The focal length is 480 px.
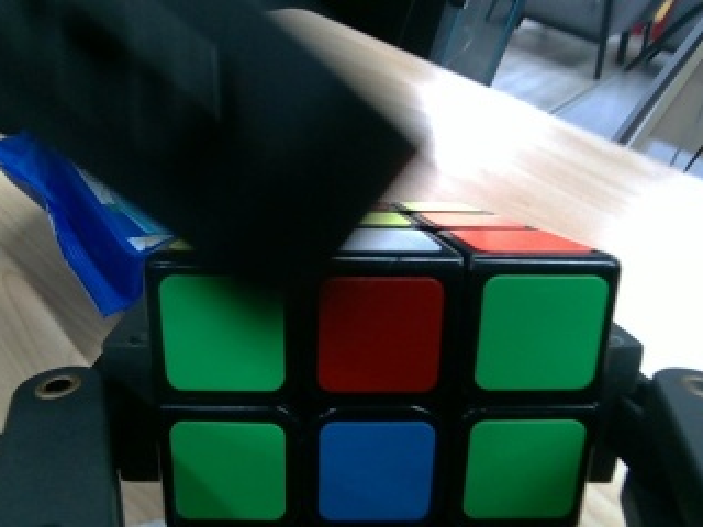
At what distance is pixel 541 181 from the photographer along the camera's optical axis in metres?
0.38

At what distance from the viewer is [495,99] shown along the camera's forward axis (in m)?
0.49

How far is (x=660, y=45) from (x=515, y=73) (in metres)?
1.08

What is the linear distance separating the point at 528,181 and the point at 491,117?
0.11 m

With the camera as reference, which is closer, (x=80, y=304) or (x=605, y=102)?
(x=80, y=304)

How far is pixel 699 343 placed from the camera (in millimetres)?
271

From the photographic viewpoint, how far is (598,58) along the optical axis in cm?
296.6

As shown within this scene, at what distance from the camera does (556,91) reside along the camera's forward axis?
2.65m

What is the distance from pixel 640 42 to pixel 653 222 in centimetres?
368.9

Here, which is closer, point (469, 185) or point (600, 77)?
point (469, 185)

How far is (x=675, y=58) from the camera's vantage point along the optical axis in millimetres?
1362

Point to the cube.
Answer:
[383,372]

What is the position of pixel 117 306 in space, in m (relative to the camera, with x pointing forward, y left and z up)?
(0.173, 0.088, -0.016)

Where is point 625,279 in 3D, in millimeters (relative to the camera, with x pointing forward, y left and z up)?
(300, -163, -10)

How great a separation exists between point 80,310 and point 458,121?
34.4 centimetres

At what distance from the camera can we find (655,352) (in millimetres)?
258

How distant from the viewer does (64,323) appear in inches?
7.57
